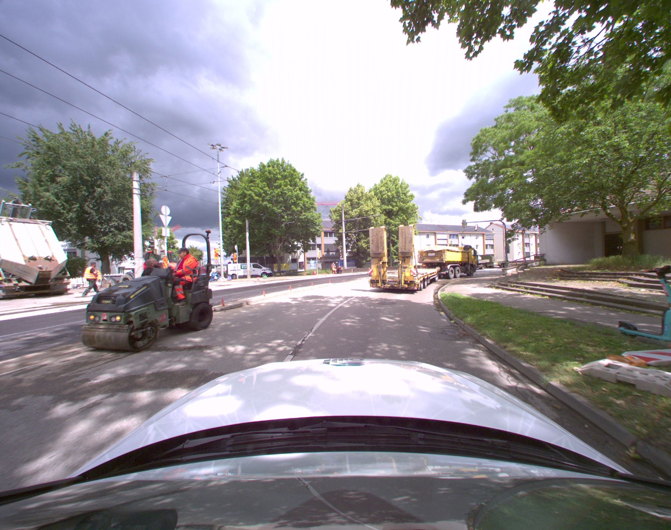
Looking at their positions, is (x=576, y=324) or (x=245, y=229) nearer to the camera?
(x=576, y=324)

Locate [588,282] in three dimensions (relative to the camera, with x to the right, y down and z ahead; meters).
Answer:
(9.98, 0.76, 10.10)

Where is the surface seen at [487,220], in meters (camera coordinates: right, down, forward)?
(16.32, -4.73, 27.84)

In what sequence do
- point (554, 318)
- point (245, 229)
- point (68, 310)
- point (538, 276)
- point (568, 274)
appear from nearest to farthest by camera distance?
1. point (554, 318)
2. point (68, 310)
3. point (568, 274)
4. point (538, 276)
5. point (245, 229)

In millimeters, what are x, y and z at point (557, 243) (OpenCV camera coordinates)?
(18794, -1724, 21749)

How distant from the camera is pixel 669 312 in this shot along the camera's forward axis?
145 inches

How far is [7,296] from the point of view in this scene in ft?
40.7

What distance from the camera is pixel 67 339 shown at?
5.36 meters

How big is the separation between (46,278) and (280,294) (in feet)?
39.7

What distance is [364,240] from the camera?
40598 millimetres

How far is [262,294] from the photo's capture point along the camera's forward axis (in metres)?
13.3

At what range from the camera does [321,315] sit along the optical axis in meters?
7.59

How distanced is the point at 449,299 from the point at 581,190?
8.65 meters

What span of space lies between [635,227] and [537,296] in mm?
20028

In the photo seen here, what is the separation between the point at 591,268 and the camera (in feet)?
42.6

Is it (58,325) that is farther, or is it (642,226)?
(642,226)

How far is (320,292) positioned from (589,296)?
10.6 meters

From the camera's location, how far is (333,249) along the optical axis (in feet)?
166

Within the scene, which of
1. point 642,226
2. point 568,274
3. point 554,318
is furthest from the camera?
point 642,226

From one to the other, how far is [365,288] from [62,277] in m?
17.0

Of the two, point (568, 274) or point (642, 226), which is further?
point (642, 226)

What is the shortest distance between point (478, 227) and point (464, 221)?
33.8ft

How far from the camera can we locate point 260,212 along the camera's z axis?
3194cm
